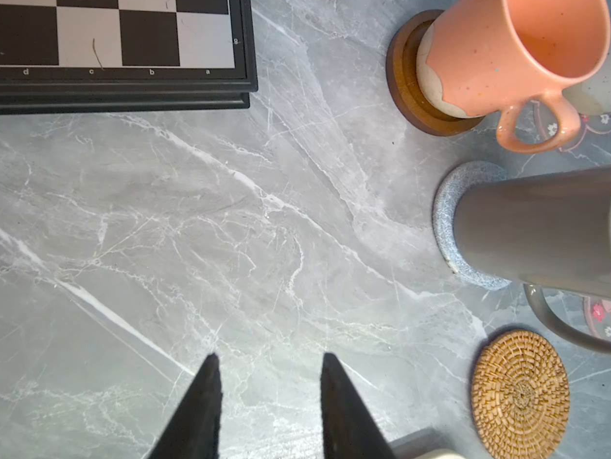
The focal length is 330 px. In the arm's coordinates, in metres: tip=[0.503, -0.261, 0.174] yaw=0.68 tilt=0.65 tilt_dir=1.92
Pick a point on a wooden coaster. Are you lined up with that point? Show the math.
Wooden coaster: at (405, 86)
Where the gripper would land if lowered straight down: (218, 290)
Gap right in the picture ~ 0.158 m
Gap up in the picture ~ 0.158 m
Picture right, in the arm's axes = (cos(yaw), sin(yaw)) = (cos(0.68), sin(0.68)) = (0.778, 0.629)
Picture up, in the arm's axes = (-sin(yaw), cos(yaw)) = (-0.629, 0.778)
Move = gap right * picture right + gap up * picture up = 0.158 * (0.778, 0.629) + 0.158 * (-0.629, 0.778) = (0.024, 0.222) m
Goal = tip + move = (0.503, -0.261) + (0.024, 0.222) = (0.527, -0.039) m
Length of the move = sqrt(0.024**2 + 0.222**2) = 0.223 m
Lined up (within 0.02 m)? 0.223 >= 0.02, so no
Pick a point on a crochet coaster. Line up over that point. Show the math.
Crochet coaster: at (446, 208)
Where the gripper would land if lowered straight down: (218, 290)
Gap right in the picture ~ 0.199 m
Gap up in the picture ~ 0.059 m
Picture right, in the arm's axes = (cos(yaw), sin(yaw)) = (cos(0.68), sin(0.68)) = (0.778, 0.629)
Picture up, in the arm's axes = (-sin(yaw), cos(yaw)) = (-0.629, 0.778)
Move = gap right * picture right + gap up * picture up = 0.199 * (0.778, 0.629) + 0.059 * (-0.629, 0.778) = (0.118, 0.171) m
Goal = tip + move = (0.503, -0.261) + (0.118, 0.171) = (0.621, -0.090) m
Length of the move = sqrt(0.118**2 + 0.171**2) = 0.208 m
Lined up before moving (within 0.02 m)? 0.208 >= 0.02, so no
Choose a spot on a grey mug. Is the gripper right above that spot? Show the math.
Grey mug: at (549, 225)
Where the gripper would land if lowered straight down: (218, 290)
Gap right in the picture ~ 0.202 m
Gap up in the picture ~ 0.042 m
Picture right, in the arm's axes = (cos(yaw), sin(yaw)) = (cos(0.68), sin(0.68)) = (0.778, 0.629)
Picture up, in the arm's axes = (-sin(yaw), cos(yaw)) = (-0.629, 0.778)
Move = gap right * picture right + gap up * picture up = 0.202 * (0.778, 0.629) + 0.042 * (-0.629, 0.778) = (0.131, 0.160) m
Goal = tip + move = (0.503, -0.261) + (0.131, 0.160) = (0.634, -0.101) m
Length of the move = sqrt(0.131**2 + 0.160**2) = 0.207 m
Lined up (within 0.02 m)? 0.207 >= 0.02, so no
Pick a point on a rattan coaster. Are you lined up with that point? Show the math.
Rattan coaster: at (519, 397)
Where the gripper would land if lowered straight down: (218, 290)
Gap right in the picture ~ 0.266 m
Gap up in the picture ~ -0.098 m
Picture right, in the arm's axes = (cos(yaw), sin(yaw)) = (cos(0.68), sin(0.68)) = (0.778, 0.629)
Picture up, in the arm's axes = (-sin(yaw), cos(yaw)) = (-0.629, 0.778)
Move = gap right * picture right + gap up * picture up = 0.266 * (0.778, 0.629) + (-0.098) * (-0.629, 0.778) = (0.269, 0.091) m
Goal = tip + move = (0.503, -0.261) + (0.269, 0.091) = (0.772, -0.170) m
Length of the move = sqrt(0.269**2 + 0.091**2) = 0.284 m
Lined up (within 0.02 m)? 0.284 >= 0.02, so no
